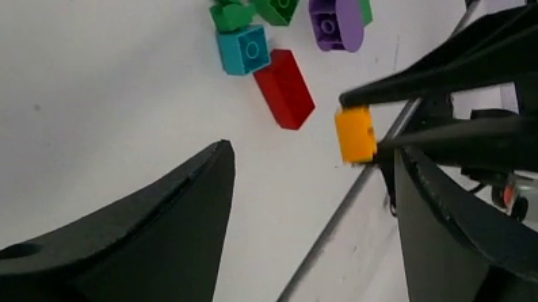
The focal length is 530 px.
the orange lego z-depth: 0.171 metres
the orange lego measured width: 0.011 metres
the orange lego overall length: 0.018 metres
